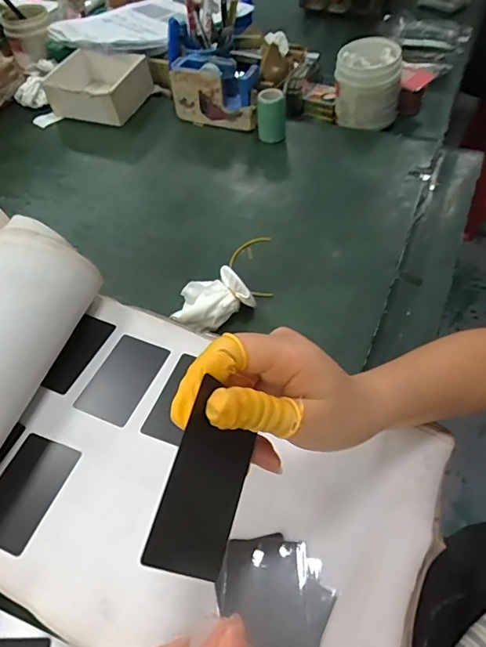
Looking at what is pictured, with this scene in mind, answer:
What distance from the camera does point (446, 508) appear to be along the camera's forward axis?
1.12 m

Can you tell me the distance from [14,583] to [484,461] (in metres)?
1.07

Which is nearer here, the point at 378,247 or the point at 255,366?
the point at 255,366

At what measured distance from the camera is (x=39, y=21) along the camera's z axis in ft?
2.86

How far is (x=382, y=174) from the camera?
0.62m

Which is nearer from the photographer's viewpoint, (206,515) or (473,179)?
(206,515)

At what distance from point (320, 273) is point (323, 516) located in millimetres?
282

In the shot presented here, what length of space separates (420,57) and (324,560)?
2.593ft

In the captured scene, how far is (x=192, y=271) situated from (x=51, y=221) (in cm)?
21.1

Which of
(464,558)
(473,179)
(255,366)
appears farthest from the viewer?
(473,179)

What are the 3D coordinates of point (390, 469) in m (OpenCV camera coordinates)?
(0.115, 0.114, 0.365)

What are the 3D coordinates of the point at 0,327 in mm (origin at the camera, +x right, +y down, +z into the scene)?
(-193, 3, 373)

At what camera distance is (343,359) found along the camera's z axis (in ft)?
1.58

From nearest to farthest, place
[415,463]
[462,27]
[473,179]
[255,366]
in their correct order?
[255,366] < [415,463] < [473,179] < [462,27]

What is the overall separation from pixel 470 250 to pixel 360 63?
1.02 m

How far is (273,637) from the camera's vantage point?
30.2 centimetres

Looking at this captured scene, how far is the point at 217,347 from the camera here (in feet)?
0.76

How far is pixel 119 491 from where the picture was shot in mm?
366

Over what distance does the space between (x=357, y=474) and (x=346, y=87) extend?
547 millimetres

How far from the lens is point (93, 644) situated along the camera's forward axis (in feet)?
1.02

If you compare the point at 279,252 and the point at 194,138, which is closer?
the point at 279,252

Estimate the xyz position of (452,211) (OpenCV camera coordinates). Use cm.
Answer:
(26.6, -14.3, 59.5)

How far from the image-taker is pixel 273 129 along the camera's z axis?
0.68 metres
